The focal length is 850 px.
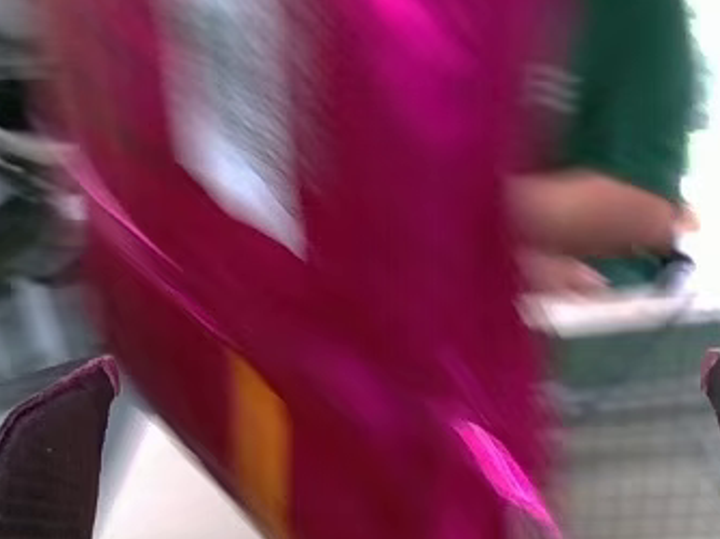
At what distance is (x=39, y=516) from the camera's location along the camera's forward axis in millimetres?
75

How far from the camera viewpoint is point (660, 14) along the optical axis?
90.5 cm

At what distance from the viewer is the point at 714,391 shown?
10.3 centimetres

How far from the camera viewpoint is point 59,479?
0.081m
